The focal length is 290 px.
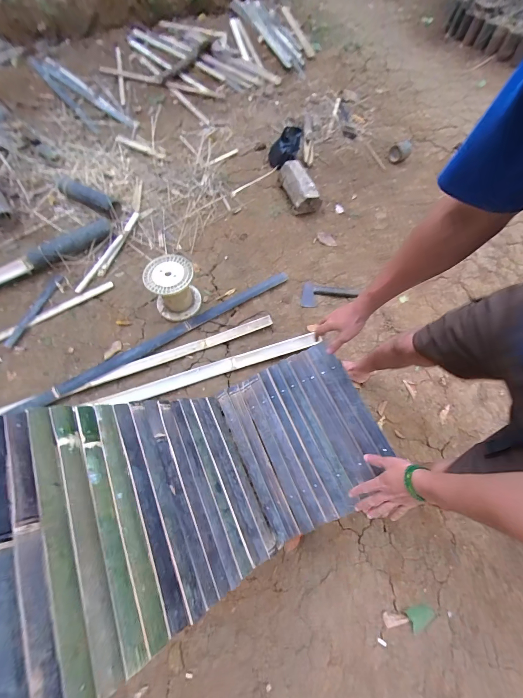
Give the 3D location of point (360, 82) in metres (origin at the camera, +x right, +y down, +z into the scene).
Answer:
(0.721, -1.946, 2.142)

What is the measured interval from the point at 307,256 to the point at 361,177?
0.688m

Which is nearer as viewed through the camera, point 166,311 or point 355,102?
point 166,311

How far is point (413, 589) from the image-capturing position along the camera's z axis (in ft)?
3.084

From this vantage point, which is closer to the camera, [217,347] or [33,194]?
[217,347]

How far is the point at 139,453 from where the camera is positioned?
0.588 metres

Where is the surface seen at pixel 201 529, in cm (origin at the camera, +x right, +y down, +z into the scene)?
(-11.9, 35.4, 57.8)

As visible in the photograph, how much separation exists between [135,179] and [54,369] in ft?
3.852

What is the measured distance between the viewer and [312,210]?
160.9 cm

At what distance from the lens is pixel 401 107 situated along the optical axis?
2059 millimetres

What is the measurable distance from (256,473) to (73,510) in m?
0.425

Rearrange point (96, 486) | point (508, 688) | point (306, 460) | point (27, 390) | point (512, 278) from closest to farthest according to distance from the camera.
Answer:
point (96, 486), point (306, 460), point (508, 688), point (27, 390), point (512, 278)

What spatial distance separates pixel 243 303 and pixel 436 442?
38.13 inches

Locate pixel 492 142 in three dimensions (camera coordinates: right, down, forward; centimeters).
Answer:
(20.8, -18.5, 26.4)

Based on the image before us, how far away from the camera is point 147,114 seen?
6.714ft

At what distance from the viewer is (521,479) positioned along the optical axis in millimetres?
349

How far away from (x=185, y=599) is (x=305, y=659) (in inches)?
25.83

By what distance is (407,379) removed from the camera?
1.225 metres

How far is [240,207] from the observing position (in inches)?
64.26

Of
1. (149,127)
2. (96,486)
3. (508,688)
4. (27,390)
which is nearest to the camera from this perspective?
(96,486)

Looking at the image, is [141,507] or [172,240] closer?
[141,507]

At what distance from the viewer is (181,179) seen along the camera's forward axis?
167.2 cm

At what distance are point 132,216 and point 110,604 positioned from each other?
5.413 feet
